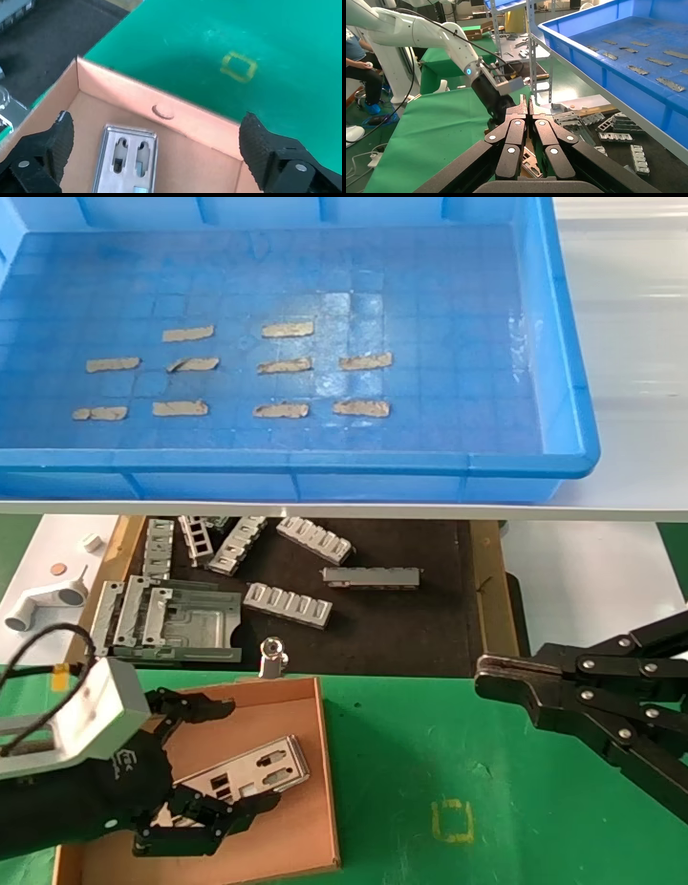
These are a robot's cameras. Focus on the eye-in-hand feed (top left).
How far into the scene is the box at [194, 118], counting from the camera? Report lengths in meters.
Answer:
I'd say 0.246 m.
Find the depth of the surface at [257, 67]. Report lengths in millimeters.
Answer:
352 mm.
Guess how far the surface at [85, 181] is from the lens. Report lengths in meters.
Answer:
The depth is 0.232 m.
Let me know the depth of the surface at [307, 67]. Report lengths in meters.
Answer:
Close to 0.371 m.
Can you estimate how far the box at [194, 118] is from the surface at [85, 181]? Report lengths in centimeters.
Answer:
That's roughly 10.9 cm.
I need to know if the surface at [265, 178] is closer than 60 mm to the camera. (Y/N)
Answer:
N
